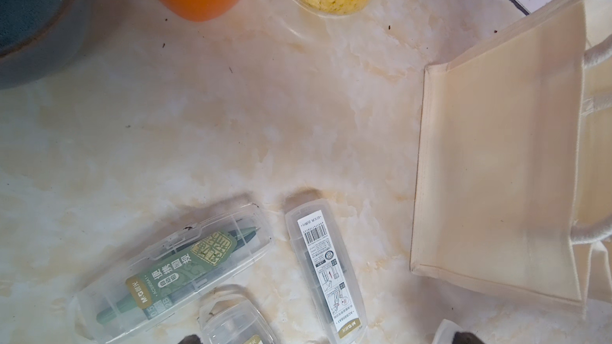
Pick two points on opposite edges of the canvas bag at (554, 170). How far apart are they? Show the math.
Physical span ≈ 22.6 cm
Edge pixels: (554, 0), (554, 307)
Apparent span = 307 − 0 = 307 px
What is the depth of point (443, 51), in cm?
33.9
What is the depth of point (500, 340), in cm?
36.2
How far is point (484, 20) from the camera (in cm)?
37.9
